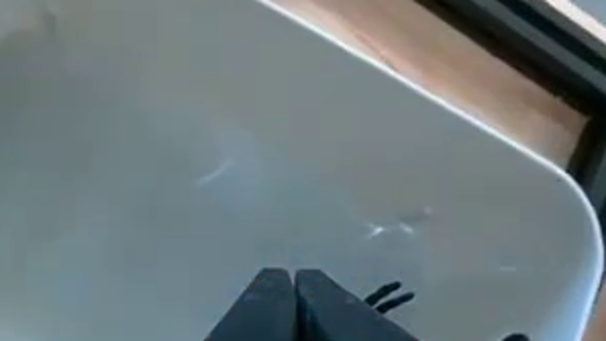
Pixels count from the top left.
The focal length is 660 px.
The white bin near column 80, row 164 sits 22.2 centimeters from the camera.
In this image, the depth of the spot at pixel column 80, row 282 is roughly 21.6 centimeters.
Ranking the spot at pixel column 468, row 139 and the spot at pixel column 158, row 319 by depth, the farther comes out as the spot at pixel column 158, row 319.
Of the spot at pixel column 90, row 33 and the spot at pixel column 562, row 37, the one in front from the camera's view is the spot at pixel column 90, row 33.
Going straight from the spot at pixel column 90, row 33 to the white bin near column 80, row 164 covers 4.6 centimeters.
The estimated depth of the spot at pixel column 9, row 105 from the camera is 21.6 centimeters.
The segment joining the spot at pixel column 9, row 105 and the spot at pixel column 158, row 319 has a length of 8.9 centimeters.
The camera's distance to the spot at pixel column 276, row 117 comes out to 22.5 centimeters.
